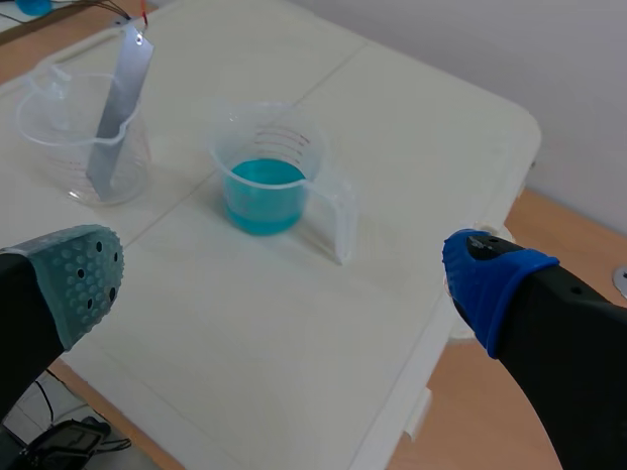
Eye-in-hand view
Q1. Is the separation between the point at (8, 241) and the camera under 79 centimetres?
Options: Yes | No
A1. Yes

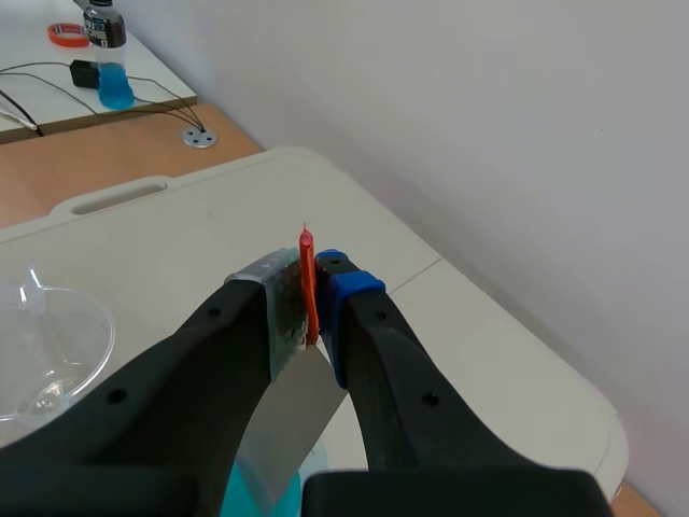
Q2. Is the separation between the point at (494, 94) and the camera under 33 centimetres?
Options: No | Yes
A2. No

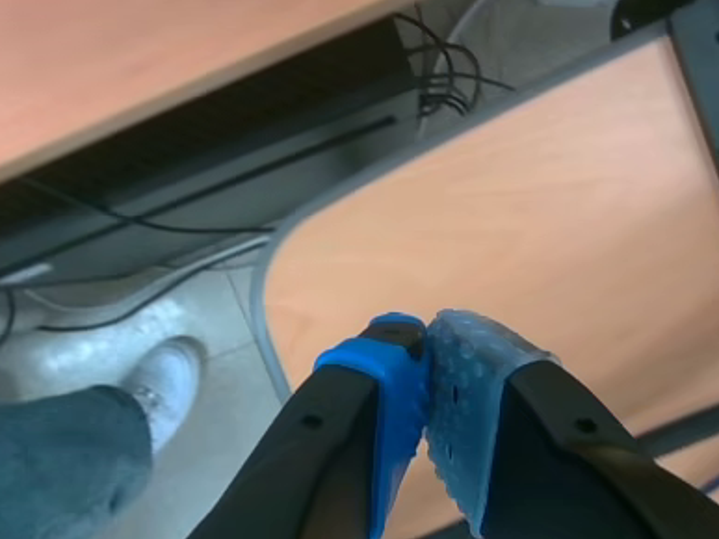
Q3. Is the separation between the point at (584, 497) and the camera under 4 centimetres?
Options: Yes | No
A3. No

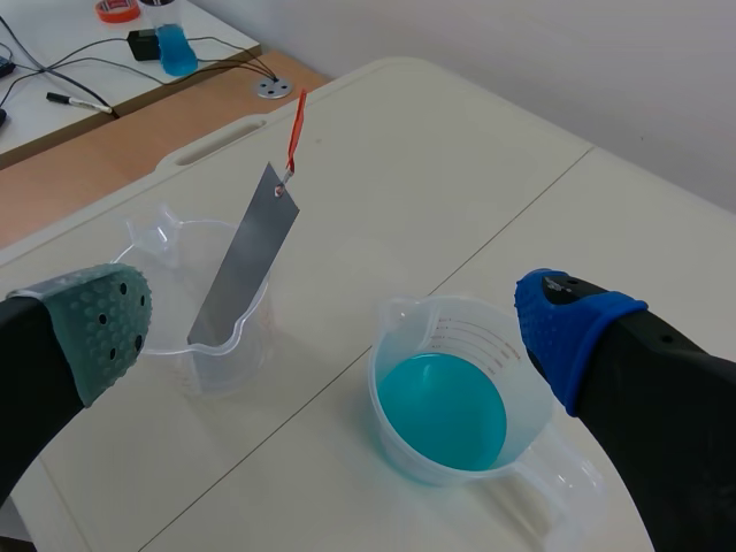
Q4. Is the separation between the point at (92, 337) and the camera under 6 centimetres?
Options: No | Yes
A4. No

